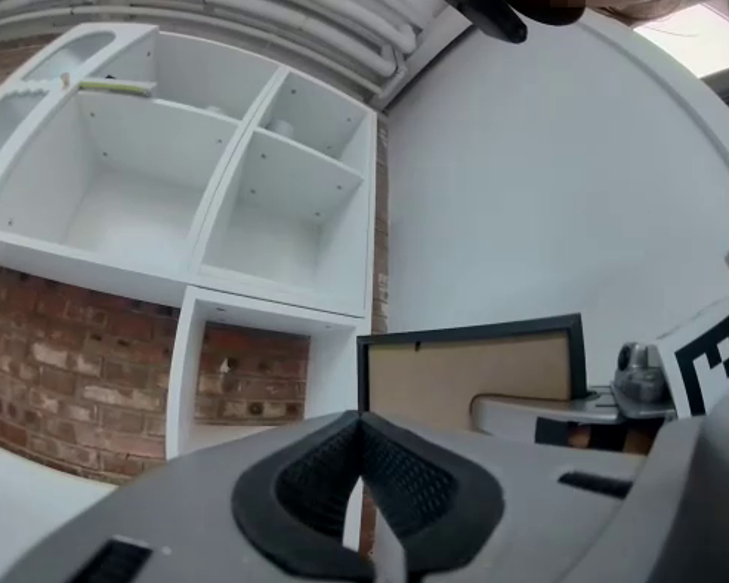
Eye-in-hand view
The spot at (200, 307) is how far from the spot at (509, 381)?
[1] 0.388m [2] 0.272m
1

The spot at (518, 156) is how far from the spot at (238, 167)?
[1] 1.069m [2] 1.572m [3] 0.727m [4] 2.312m
3

The spot at (389, 358) is how far from the spot at (163, 346)?
[1] 0.547m [2] 1.091m [3] 0.387m [4] 0.772m
1

How far from the camera would you say the spot at (163, 346) is?
[1] 0.181m [2] 0.415m [3] 0.274m
2

So how far away from us is the spot at (200, 307) in this picture?
[1] 0.929m [2] 0.518m [3] 0.289m
3

Can you tell how much farther the camera is from the spot at (518, 156) than from the spot at (509, 381)?
[1] 0.731m [2] 0.393m
2

Which one is less deep in the scene, the spot at (363, 160) or the spot at (238, 167)?
[1] the spot at (363, 160) [2] the spot at (238, 167)
2

Could you check if the spot at (389, 358) is closer to the camera than 0.3m?
[1] Yes [2] No
1

